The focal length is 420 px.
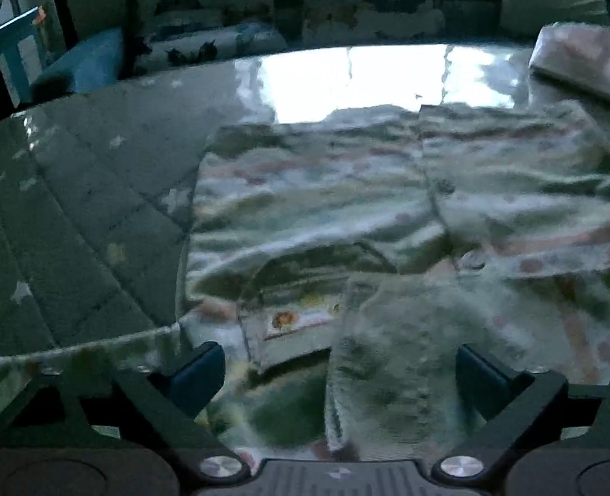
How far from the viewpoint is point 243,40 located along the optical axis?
1403mm

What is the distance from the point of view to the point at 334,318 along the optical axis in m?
0.19

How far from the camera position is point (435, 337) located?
16.0cm

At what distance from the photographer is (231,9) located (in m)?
1.45

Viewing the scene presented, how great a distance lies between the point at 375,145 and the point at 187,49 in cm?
135.3

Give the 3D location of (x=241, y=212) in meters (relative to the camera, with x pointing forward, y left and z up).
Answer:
(0.256, 0.040, 0.022)

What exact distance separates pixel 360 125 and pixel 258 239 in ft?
0.47

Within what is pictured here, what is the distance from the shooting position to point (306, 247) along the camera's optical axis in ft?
0.73

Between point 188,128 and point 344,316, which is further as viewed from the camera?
point 188,128

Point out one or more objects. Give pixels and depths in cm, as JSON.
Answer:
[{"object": "spread garment", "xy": [395, 213], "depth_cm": 24.3}]

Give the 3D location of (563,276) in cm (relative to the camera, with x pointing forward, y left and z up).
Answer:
(18.6, -13.5, -1.5)

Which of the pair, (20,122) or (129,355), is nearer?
(129,355)

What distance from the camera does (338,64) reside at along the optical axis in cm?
43.6

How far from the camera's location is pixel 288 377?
6.47 inches

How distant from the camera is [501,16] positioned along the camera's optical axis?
1.46m

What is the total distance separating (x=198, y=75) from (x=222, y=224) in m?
0.30

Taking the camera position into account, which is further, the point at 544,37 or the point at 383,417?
the point at 544,37

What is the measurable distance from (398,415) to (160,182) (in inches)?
9.50
